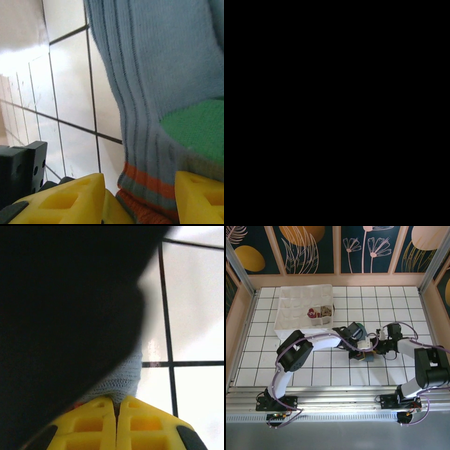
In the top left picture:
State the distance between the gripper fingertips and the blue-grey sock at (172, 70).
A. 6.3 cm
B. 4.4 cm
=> A.
